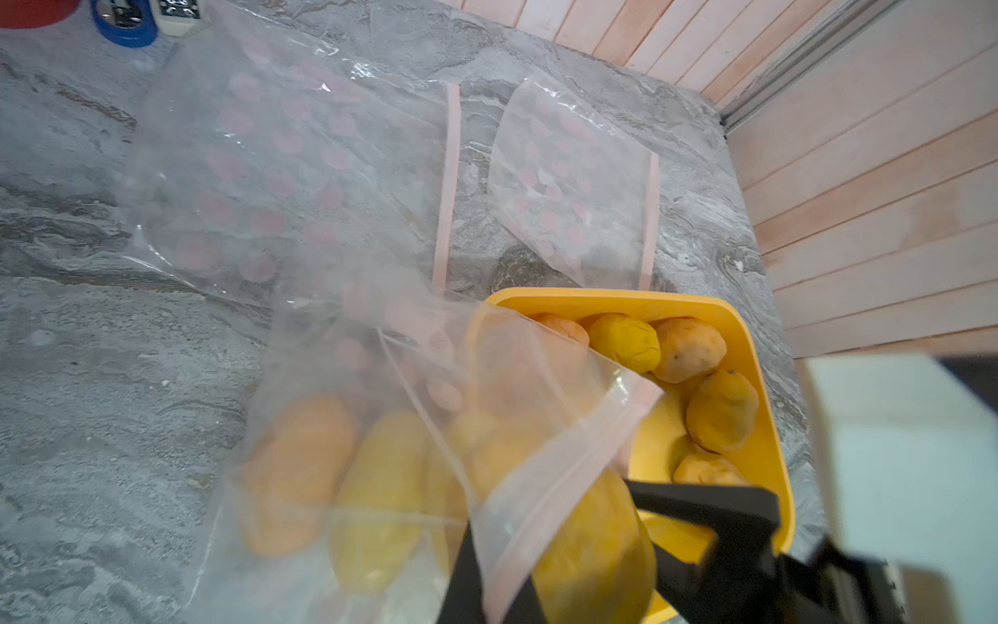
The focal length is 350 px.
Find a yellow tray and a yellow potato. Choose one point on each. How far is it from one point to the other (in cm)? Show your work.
Yellow tray: pixel (663, 443), depth ≈ 38.9 cm
Yellow potato: pixel (694, 349), depth ≈ 37.0 cm
Difference in the image plane ≈ 10.2 cm
Depth difference = 38.9 − 37.0 = 1.9 cm
Straight-line distance = √(difference in the image plane² + depth difference²) = √(10.2² + 1.9²) = 10.4 cm
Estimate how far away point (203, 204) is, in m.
0.27
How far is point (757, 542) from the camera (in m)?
0.13
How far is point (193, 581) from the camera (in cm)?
21.8
